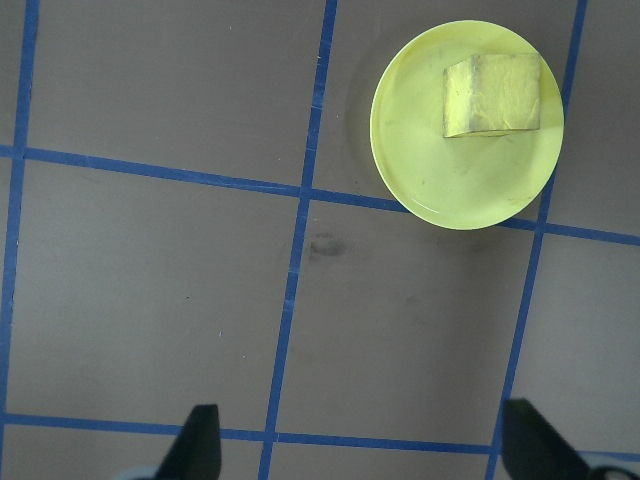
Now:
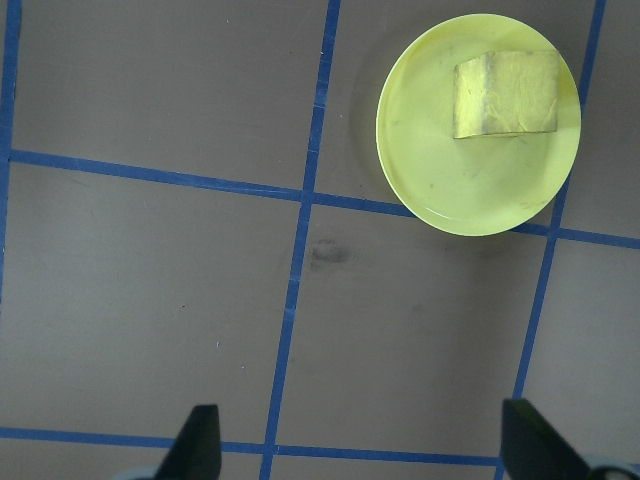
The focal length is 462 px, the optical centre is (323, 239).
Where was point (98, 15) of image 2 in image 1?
[109, 22]
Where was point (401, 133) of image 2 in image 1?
[394, 132]
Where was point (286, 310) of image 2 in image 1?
[286, 301]
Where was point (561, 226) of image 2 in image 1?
[547, 221]
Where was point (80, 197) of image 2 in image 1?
[90, 193]
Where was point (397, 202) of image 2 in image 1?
[391, 198]
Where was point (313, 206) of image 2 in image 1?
[311, 202]
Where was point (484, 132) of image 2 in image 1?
[471, 130]
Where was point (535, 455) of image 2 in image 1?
on the gripper
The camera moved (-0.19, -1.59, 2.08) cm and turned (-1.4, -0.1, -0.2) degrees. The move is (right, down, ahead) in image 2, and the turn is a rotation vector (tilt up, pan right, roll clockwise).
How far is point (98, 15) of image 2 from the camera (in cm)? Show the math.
Match in image 1: (109, 22)
Lens distortion: small
Corrected for the turn = (109, 22) rotated by (1.4, 0.1, 0.2) degrees = (108, 7)
Disparity in x = 108 - 98 = 10 px
Pixels from centre = 108 - 323 = -215 px
Depth = (focal length · move right - pixels from centre · move ahead) / disparity = (462 · (-0.19) - (-215) · 2.08) / 10 = (-87.78 - (-447.2)) / 10 = 359.42 / 10 = 35.9 cm
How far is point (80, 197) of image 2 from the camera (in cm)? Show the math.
Match in image 1: (90, 193)
Lens distortion: small
Corrected for the turn = (90, 193) rotated by (1.4, 0.1, 0.2) degrees = (91, 181)
Disparity in y = 181 - 197 = -16 px
Pixels from centre = 181 - 239 = -58 px
Depth = (focal length · move down - pixels from centre · move ahead) / disparity = (462 · (-1.59) - (-58) · 2.08) / (-16) = (-734.58 - (-120.64)) / (-16) = -613.94 / (-16) = 38.4 cm
